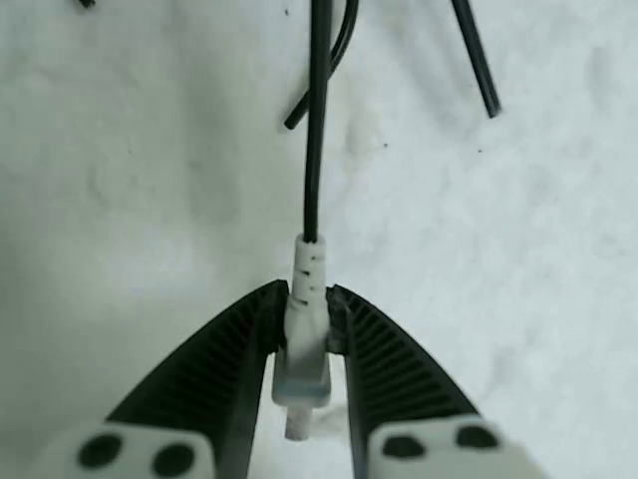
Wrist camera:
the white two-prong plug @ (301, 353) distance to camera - 11.7 centimeters
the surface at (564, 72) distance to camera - 13.2 centimeters
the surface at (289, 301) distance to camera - 11.9 centimeters
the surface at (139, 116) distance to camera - 13.9 centimeters
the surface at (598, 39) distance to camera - 13.0 centimeters
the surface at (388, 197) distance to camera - 14.3 centimeters
